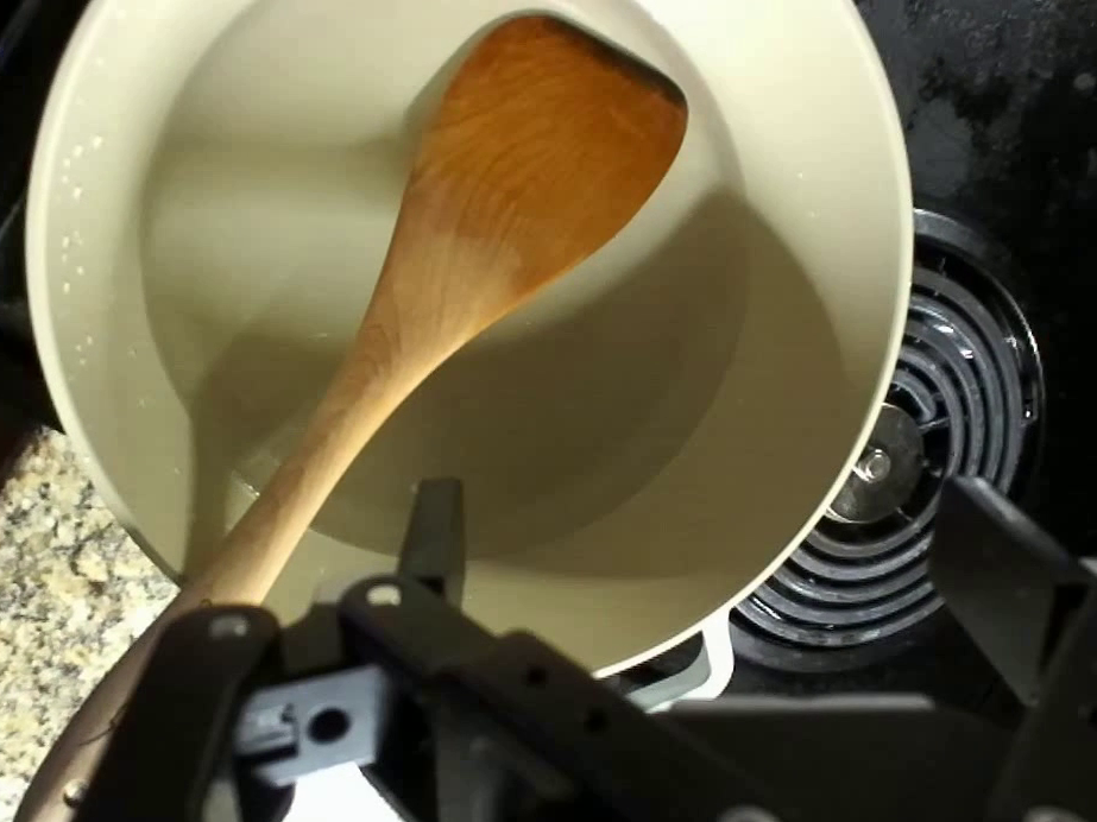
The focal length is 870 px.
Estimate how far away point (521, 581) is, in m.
0.33
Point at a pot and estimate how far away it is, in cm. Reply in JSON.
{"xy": [644, 423], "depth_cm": 36.1}
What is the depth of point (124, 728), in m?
0.09
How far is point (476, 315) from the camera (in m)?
0.29
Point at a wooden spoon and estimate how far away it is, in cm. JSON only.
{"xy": [549, 146], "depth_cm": 31.5}
